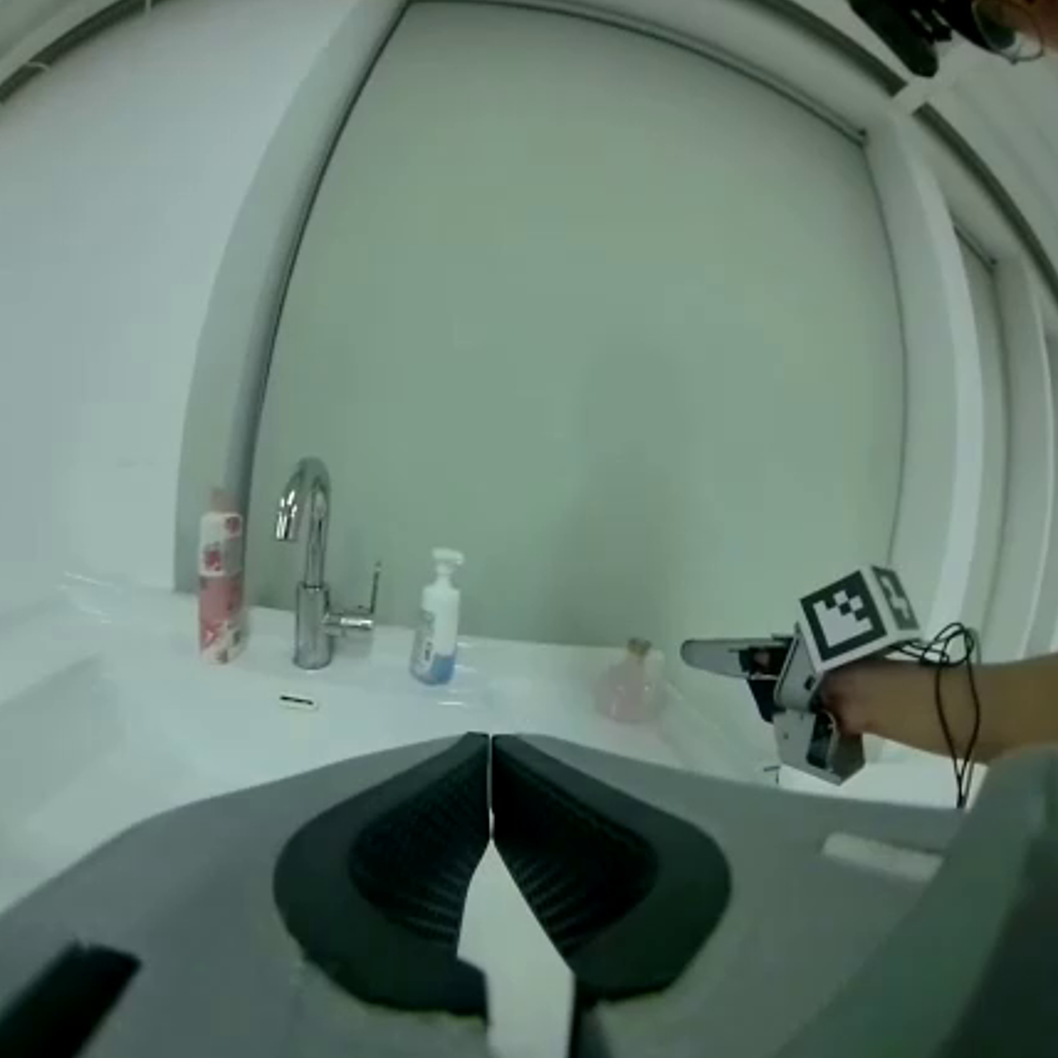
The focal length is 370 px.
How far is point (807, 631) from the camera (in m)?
0.223
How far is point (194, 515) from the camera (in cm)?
50.8
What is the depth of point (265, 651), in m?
0.447
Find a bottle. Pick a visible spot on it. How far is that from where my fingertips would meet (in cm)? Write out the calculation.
Where the fingertips would meet: pixel (514, 729), depth ≈ 11.0 cm
Bottle: pixel (433, 651), depth ≈ 43.8 cm
Ahead = object depth - fingertip depth = 43.8 - 11.0 = 32.8 cm
Right of the fingertips ≈ -7.4 cm
Down from the fingertips ≈ 5.9 cm
Straight-line distance = sqrt(ahead^2 + right^2 + down^2) = sqrt(32.8^2 + (-7.4)^2 + 5.9^2) = 34.1 cm
